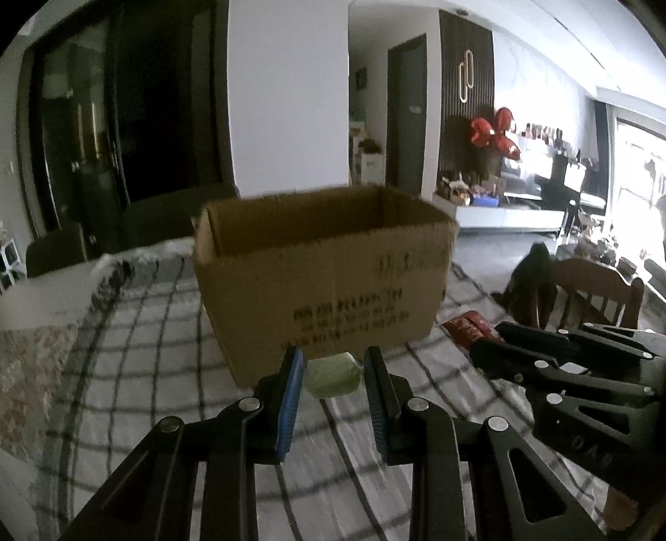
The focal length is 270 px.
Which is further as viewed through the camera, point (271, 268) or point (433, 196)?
point (433, 196)

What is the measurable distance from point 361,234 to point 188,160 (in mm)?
1485

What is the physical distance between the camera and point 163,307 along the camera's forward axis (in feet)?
1.182

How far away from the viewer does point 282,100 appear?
3.609 ft

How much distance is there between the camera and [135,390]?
22.4 cm

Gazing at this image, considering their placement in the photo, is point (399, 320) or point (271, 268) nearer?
point (271, 268)

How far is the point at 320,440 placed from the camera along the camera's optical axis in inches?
7.83

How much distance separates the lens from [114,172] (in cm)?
108.6

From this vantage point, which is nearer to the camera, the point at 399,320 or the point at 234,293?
the point at 234,293

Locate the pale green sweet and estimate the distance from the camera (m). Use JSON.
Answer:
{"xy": [331, 374], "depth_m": 0.117}

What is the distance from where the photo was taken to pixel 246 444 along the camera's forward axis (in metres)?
0.061

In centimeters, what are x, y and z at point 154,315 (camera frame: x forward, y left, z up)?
(34.2, 27.3, -6.5)

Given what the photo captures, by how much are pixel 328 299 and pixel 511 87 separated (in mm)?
3223

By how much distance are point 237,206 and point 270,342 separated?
16.1 centimetres

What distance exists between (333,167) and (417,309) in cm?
122.7

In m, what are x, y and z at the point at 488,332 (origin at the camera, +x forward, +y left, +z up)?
(0.141, -0.094, -0.036)

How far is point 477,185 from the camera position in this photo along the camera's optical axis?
2194mm

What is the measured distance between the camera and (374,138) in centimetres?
345.6
